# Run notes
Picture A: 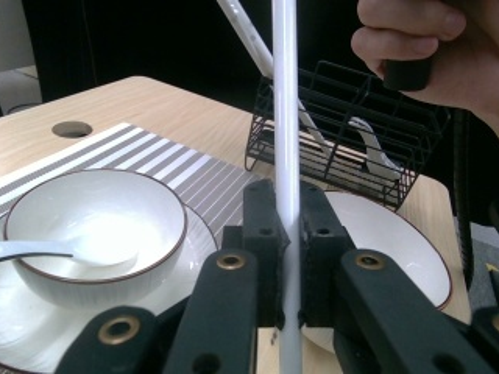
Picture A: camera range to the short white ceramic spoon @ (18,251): 18.6 centimeters.
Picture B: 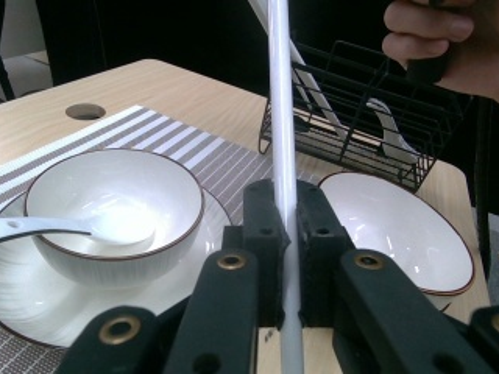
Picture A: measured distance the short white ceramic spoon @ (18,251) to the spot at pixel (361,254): 19.1 centimeters.
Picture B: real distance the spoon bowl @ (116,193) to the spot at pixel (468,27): 26.8 centimeters.
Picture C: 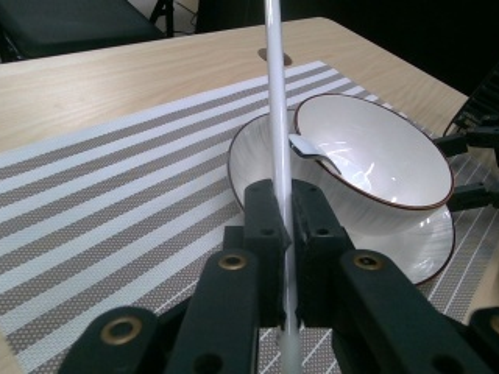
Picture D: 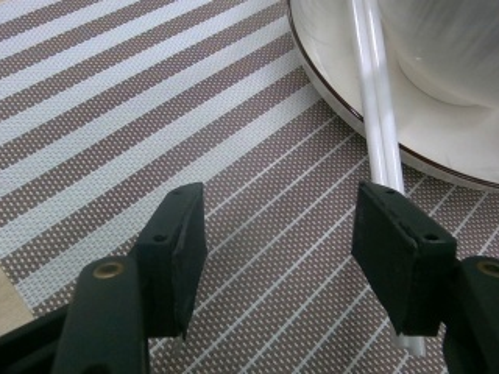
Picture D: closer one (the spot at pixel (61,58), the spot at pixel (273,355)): The spot at pixel (273,355).
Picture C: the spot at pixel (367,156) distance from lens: 26.9 centimeters.
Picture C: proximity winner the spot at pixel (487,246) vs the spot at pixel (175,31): The spot at pixel (487,246).
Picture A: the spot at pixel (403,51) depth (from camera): 17.6 centimeters.
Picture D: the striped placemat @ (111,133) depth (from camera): 15.0 centimeters.
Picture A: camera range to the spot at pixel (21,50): 180.3 centimeters.
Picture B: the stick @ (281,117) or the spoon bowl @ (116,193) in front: The stick.
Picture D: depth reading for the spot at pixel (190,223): 8.5 centimeters.
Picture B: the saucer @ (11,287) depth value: 22.6 centimeters.
